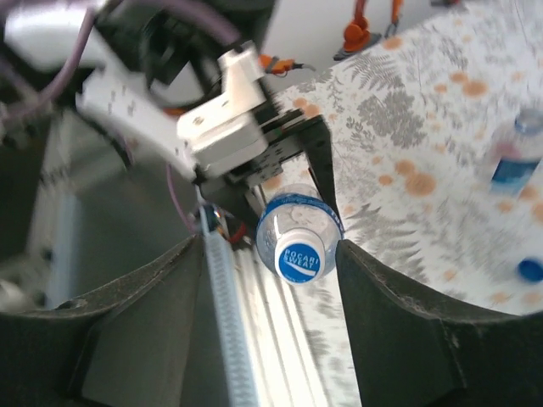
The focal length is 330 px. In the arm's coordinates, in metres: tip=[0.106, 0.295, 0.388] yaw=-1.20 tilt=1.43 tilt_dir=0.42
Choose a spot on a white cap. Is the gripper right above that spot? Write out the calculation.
White cap: pixel (300, 248)
Spot straight below the gripper: (302, 281)
Error right in the picture ≈ 0.002 m
Error up in the picture ≈ 0.017 m
Picture right, in the arm's axes = (cos(yaw), sin(yaw)) = (cos(-1.20), sin(-1.20)) = (0.362, -0.932)
Picture up, in the arm's axes = (-sin(yaw), cos(yaw)) = (0.932, 0.362)
Move = error right × picture right + error up × picture up = 0.002 × (0.362, -0.932) + 0.017 × (0.932, 0.362) = (0.017, 0.004) m
Goal = tip + move = (0.106, 0.295) + (0.017, 0.004) = (0.123, 0.299) m
Distance to move = √(0.017² + 0.004²) = 0.017 m
Lined up (within 0.02 m)? 0.017 < 0.02, so yes
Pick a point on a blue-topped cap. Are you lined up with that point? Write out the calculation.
Blue-topped cap: pixel (530, 267)
Spot straight below the gripper: (302, 281)
Error right in the picture ≈ 0.220 m
Error up in the picture ≈ 0.095 m
Picture right, in the arm's axes = (cos(yaw), sin(yaw)) = (cos(-1.20), sin(-1.20)) = (0.362, -0.932)
Picture up, in the arm's axes = (-sin(yaw), cos(yaw)) = (0.932, 0.362)
Move = error right × picture right + error up × picture up = 0.220 × (0.362, -0.932) + 0.095 × (0.932, 0.362) = (0.168, -0.171) m
Goal = tip + move = (0.106, 0.295) + (0.168, -0.171) = (0.274, 0.124) m
Distance to move = √(0.168² + (-0.171)²) = 0.240 m
Lined up (within 0.02 m)? 0.240 ≥ 0.02, so no
